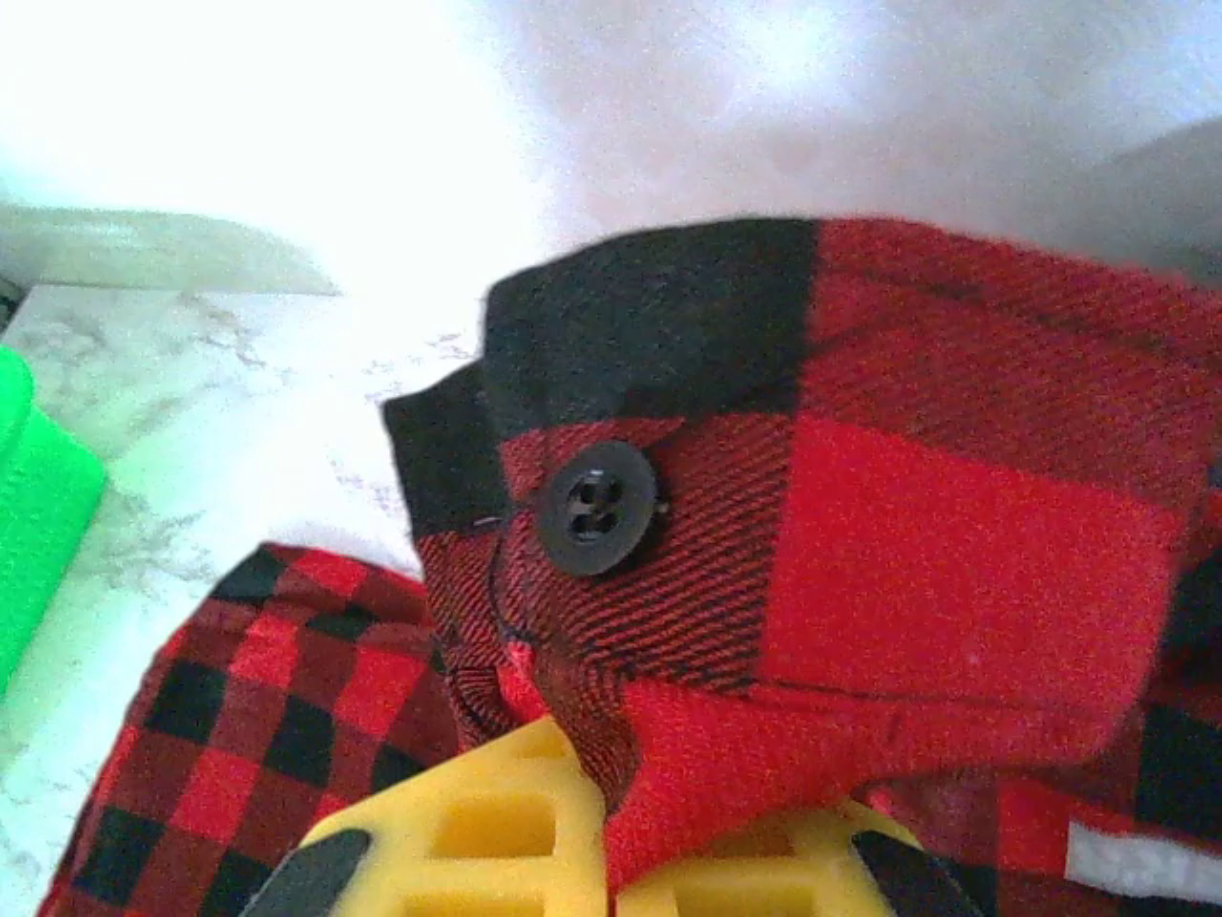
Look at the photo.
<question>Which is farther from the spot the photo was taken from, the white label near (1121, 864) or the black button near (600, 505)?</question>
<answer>I think the white label.</answer>
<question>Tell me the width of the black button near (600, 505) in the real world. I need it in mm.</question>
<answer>11 millimeters or so.</answer>
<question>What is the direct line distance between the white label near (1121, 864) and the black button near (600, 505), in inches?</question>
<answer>It comes to 10.8 inches.</answer>
